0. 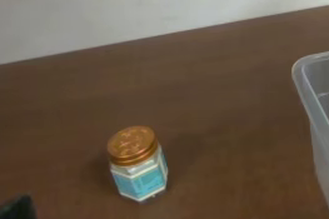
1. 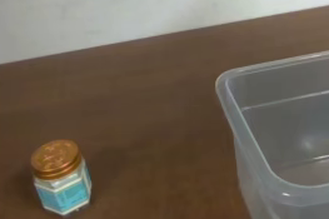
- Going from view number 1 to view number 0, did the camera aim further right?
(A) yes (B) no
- B
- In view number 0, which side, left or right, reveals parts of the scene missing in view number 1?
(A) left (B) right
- A
